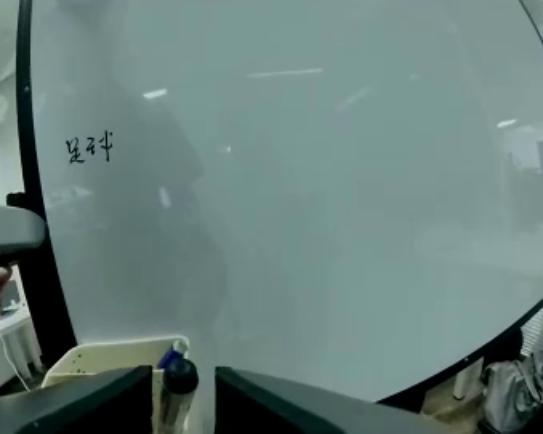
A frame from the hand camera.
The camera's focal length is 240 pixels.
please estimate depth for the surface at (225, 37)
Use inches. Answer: about 8.7in
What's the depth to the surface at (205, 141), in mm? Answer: about 209mm
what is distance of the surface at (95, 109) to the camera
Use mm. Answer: about 180mm
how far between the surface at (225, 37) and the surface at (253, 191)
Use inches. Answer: about 6.2in
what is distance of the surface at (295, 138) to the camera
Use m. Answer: about 0.233m
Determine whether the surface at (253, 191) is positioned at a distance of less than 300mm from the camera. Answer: yes
